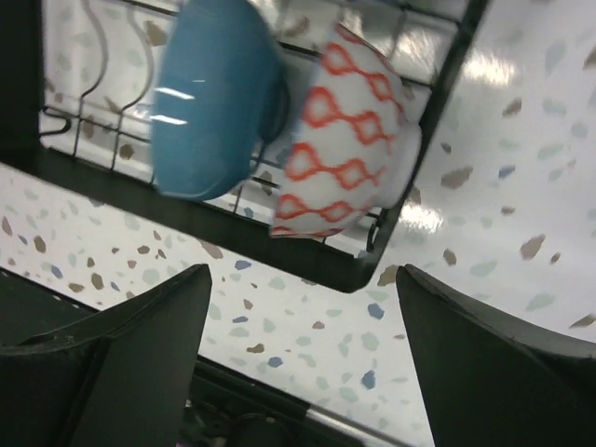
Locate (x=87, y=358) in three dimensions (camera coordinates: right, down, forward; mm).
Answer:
(-42, 25, 69)

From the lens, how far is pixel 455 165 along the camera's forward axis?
25.3 centimetres

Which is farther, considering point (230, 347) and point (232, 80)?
point (230, 347)

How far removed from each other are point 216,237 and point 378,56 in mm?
146

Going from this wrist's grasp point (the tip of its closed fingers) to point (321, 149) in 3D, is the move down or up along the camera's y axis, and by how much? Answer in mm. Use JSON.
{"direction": "up", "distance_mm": 51}

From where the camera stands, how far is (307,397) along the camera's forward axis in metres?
0.356

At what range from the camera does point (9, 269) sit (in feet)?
1.291

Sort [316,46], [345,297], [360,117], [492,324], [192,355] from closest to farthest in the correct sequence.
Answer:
[492,324] < [192,355] < [360,117] < [316,46] < [345,297]

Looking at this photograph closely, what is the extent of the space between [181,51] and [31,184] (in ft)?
0.947

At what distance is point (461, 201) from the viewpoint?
0.260 metres

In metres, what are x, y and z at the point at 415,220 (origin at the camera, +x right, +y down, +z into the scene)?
(0.082, -0.007, 0.272)

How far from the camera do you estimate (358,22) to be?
236 mm

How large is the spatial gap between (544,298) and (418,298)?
201mm

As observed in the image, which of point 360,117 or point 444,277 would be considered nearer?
point 360,117

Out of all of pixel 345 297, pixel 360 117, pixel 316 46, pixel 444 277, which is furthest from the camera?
pixel 345 297

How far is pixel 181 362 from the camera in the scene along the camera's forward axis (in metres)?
0.119

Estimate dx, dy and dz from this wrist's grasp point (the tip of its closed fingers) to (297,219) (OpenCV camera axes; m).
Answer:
(-0.002, -0.023, 0.023)

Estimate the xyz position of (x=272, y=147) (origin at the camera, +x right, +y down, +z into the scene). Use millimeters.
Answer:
(-25, -62, 279)

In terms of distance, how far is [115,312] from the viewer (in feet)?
0.312

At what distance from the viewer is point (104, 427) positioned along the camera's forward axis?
0.075m

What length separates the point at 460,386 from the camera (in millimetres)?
93

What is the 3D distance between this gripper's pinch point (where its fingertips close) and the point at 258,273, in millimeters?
177

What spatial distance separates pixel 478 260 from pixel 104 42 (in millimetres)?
331

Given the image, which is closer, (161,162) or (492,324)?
(492,324)

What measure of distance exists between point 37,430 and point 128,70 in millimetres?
290

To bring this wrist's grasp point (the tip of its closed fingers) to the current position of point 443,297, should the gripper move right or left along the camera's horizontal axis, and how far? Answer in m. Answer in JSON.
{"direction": "right", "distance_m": 0.042}

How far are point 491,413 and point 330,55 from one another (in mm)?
136
